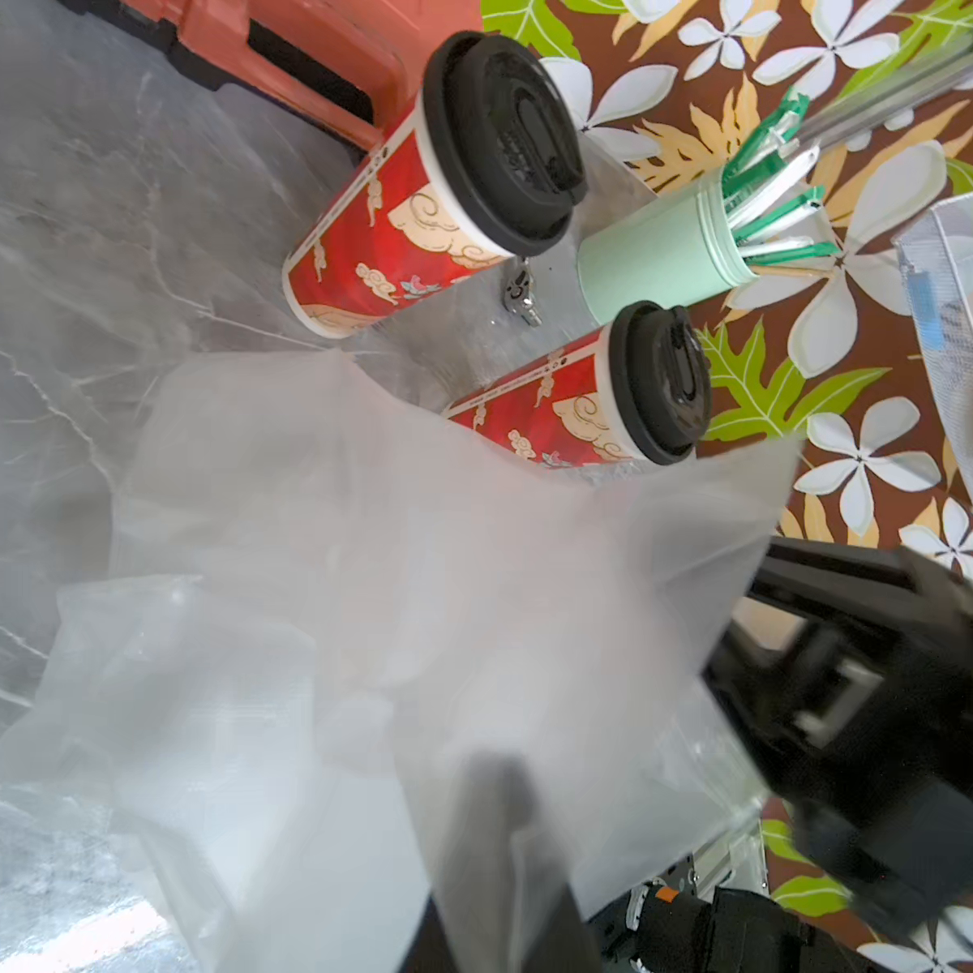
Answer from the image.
What side-to-side motion aligns the claw with the cup near (467, 190) (centimeters)? -> left by 1.0 centimetres
Estimate the distance between the fingertips and the black lid near (499, 123). Report lengths in centimeters. -> approx. 22.3 centimetres
please estimate depth for the cup near (467, 190)
Report lengths in centimeters. -> approx. 22.1 centimetres
